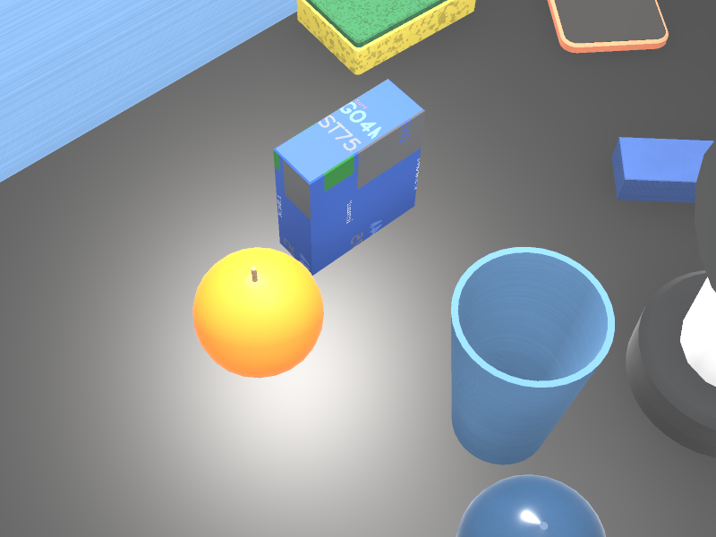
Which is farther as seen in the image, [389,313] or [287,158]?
[389,313]

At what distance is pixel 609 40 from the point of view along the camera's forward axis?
0.671m

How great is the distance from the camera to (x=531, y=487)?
44.7cm

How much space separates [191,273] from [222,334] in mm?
86

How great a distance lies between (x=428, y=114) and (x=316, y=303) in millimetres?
184

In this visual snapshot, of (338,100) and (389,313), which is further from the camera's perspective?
(338,100)

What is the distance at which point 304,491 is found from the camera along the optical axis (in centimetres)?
50.8

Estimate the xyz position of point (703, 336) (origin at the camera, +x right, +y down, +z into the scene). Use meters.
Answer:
(0.163, 0.032, 0.491)

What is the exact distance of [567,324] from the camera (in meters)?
0.481

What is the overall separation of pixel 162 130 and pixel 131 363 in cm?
16.0

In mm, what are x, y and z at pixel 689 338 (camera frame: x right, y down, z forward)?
(162, 34, 507)

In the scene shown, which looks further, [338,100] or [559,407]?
[338,100]

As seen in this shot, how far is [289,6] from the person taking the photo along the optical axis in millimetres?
1028

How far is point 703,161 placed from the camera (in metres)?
0.444

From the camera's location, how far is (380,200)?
0.570 meters

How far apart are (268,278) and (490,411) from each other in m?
0.125

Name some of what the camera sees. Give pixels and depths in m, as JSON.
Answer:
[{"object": "box", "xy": [348, 175], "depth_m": 0.527}]

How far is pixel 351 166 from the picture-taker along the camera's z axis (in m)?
0.522
